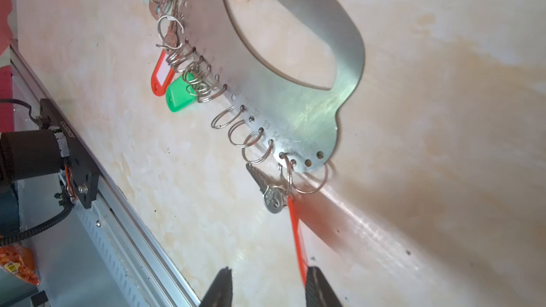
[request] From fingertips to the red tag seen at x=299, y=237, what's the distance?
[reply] ~61 mm
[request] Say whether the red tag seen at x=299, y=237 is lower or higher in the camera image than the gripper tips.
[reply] higher
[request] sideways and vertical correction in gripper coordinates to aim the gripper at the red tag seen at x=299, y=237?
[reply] right 22 mm, then down 30 mm
